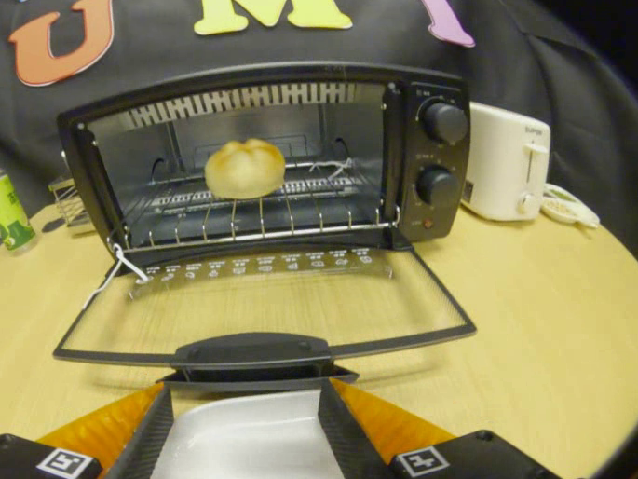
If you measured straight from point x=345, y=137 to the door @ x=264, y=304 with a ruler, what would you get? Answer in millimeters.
248
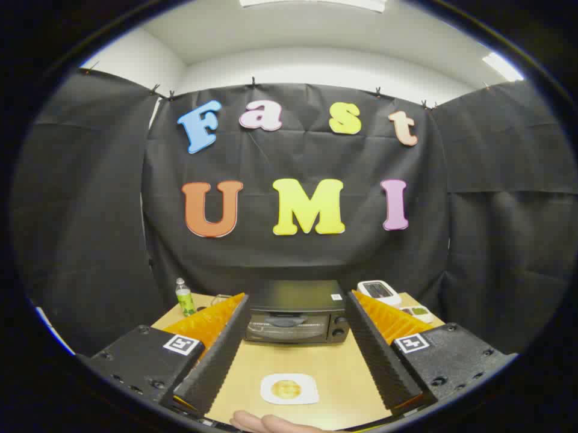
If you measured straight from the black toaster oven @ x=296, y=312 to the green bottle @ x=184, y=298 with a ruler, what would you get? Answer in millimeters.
436
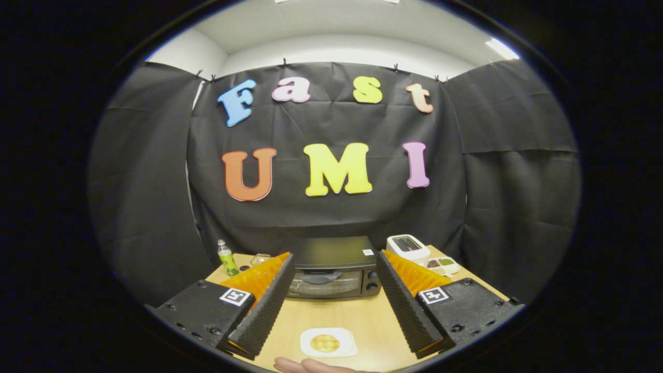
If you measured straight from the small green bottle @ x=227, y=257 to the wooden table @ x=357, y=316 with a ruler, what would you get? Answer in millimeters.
536
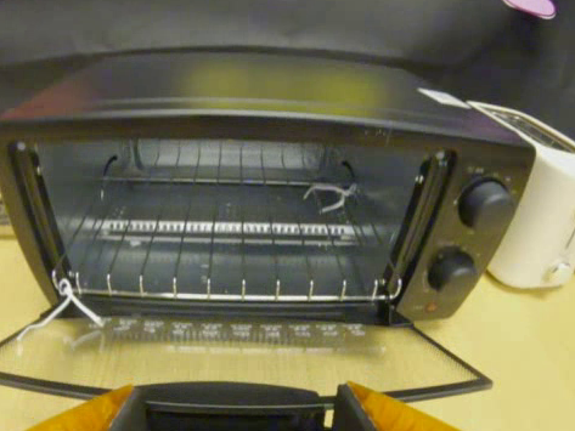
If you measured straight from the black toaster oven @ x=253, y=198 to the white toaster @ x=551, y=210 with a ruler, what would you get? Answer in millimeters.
297
